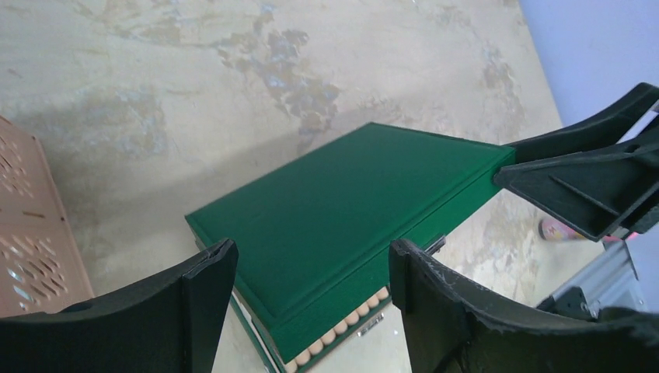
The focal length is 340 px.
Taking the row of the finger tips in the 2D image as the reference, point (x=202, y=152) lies above it.
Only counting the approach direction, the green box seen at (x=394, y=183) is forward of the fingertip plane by 0.095 metres.
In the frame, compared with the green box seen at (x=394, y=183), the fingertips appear lower.
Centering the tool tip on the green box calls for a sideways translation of 0.054 metres right.
